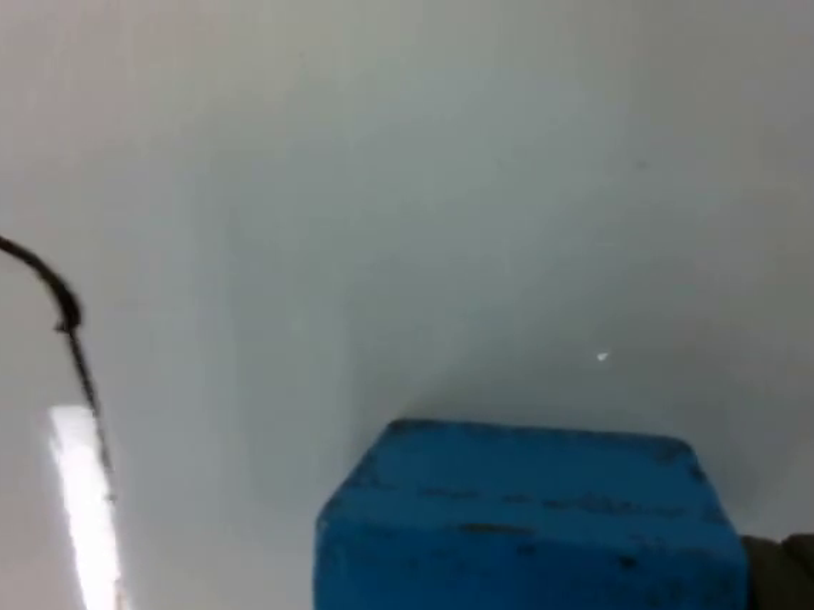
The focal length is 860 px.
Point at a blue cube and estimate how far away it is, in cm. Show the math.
Pixel: (488, 553)
Edge pixels: (316, 551), (742, 551)
Apparent size = 742 − 316 = 426 px
True size ≈ 4.9 cm
Depth = focal length × true size ÷ apparent size = 860 × 4.9 ÷ 426 = 9.9 cm
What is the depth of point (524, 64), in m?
0.14
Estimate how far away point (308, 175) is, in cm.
14.5
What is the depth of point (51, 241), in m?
0.15
